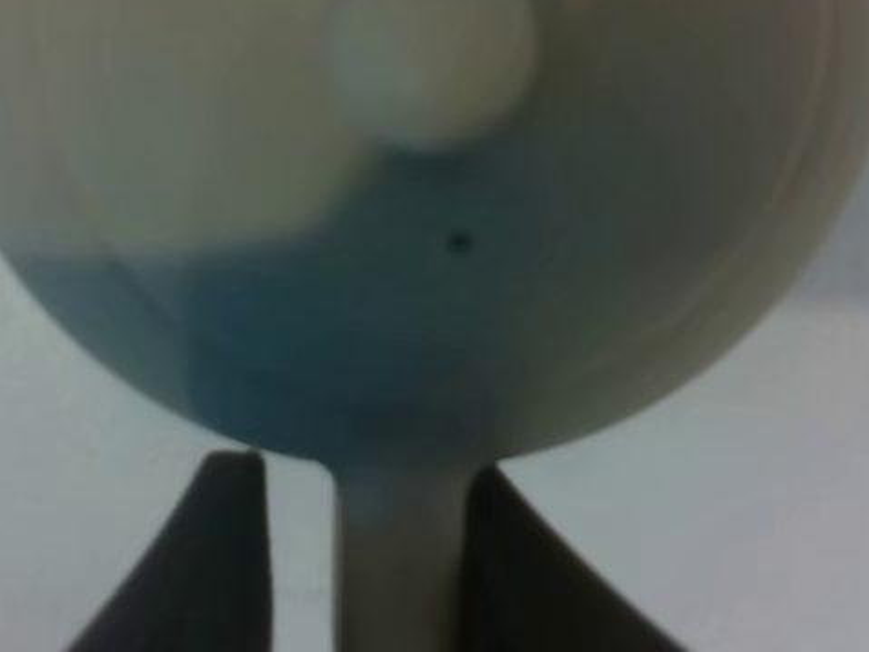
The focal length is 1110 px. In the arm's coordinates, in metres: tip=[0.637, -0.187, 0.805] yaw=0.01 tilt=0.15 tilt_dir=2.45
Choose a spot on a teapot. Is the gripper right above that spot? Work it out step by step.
Teapot: pixel (254, 50)
Where the gripper would land: (335, 341)
Offset right in the image ≈ -0.012 m
Offset up in the image ≈ 0.041 m
Image right, in the arm's axes = (cos(yaw), sin(yaw)) = (cos(0.01), sin(0.01)) = (1.000, 0.010)
Image up, in the arm's axes = (-sin(yaw), cos(yaw)) = (-0.010, 1.000)
Move = offset right × image right + offset up × image up = -0.012 × (1.000, 0.010) + 0.041 × (-0.010, 1.000) = (-0.012, 0.041) m
Goal = tip + move = (0.637, -0.187) + (-0.012, 0.041) = (0.625, -0.146) m
Length of the move = √((-0.012)² + 0.041²) = 0.043 m
Lined up (within 0.02 m)? 0.043 ≥ 0.02, so no
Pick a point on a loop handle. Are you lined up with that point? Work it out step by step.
Loop handle: pixel (400, 579)
Where the gripper would land: (335, 341)
Offset right in the image ≈ 0.009 m
Offset up in the image ≈ 0.000 m
Image right, in the arm's axes = (cos(yaw), sin(yaw)) = (cos(0.01), sin(0.01)) = (1.000, 0.010)
Image up, in the arm's axes = (-sin(yaw), cos(yaw)) = (-0.010, 1.000)
Move = offset right × image right + offset up × image up = 0.009 × (1.000, 0.010) + 0.000 × (-0.010, 1.000) = (0.009, 0.000) m
Goal = tip + move = (0.637, -0.187) + (0.009, 0.000) = (0.646, -0.187) m
Length of the move = √(0.009² + 0.000²) = 0.009 m
Lined up (within 0.02 m)? 0.009 < 0.02, so yes
